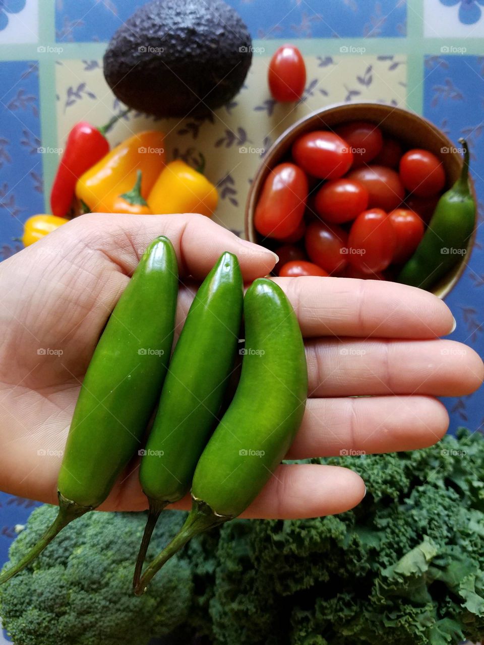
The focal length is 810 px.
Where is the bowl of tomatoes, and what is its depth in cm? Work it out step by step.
Position in the image: (354, 192)
Edges: (245, 221), (462, 163)
Span in the image = √((462 - 245)² + (221 - 163)²) = 225 px
Real span ≈ 11.3 cm
Distance from the camera = focal length × real span / span in the image = 810 × 11.3 / 225 = 40.7 cm
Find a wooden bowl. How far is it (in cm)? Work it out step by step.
Position in the image: (388, 126)
Edges: (274, 142), (472, 181)
Span in the image = √((472 - 274)² + (181 - 142)²) = 202 px
Real span ≈ 10.0 cm
Distance from the camera = focal length × real span / span in the image = 810 × 10.0 / 202 = 40.1 cm
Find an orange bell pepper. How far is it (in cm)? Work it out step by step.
Position in the image: (122, 171)
Edges: (82, 200), (164, 136)
Span in the image = √((164 - 82)² + (200 - 136)²) = 104 px
Real span ≈ 5.5 cm
Distance from the camera = focal length × real span / span in the image = 810 × 5.5 / 104 = 42.8 cm
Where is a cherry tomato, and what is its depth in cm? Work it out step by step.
Position in the image: (281, 202)
Edges: (270, 237), (293, 164)
Span in the image = √((293 - 270)² + (237 - 164)²) = 77 px
Real span ≈ 3.8 cm
Distance from the camera = focal length × real span / span in the image = 810 × 3.8 / 77 = 40.0 cm
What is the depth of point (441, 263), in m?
0.402
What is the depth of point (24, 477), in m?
0.339
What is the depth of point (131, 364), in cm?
32.2
